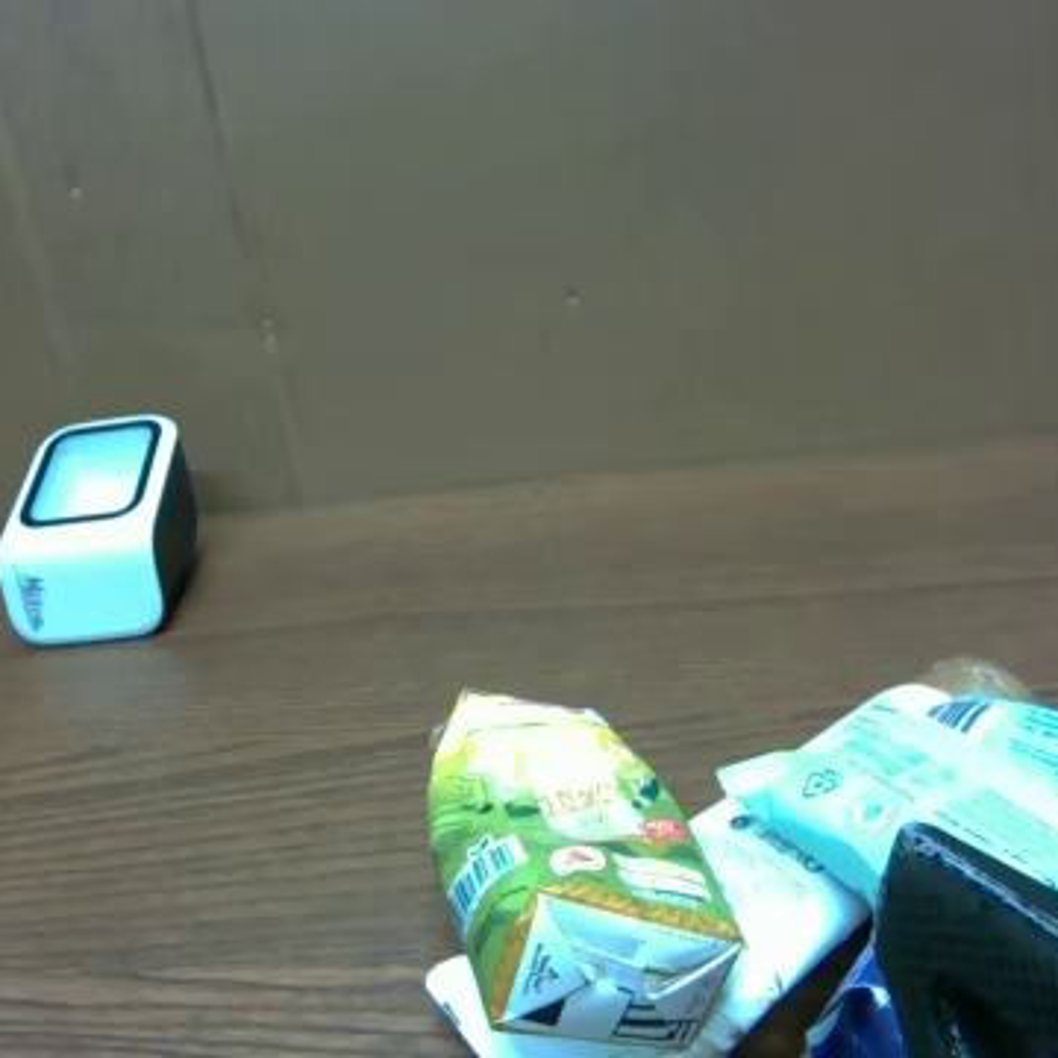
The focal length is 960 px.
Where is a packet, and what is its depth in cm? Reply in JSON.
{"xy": [592, 921], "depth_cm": 22.9}
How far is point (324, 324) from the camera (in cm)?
60.7
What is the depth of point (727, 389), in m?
0.59
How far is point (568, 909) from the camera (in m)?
0.23
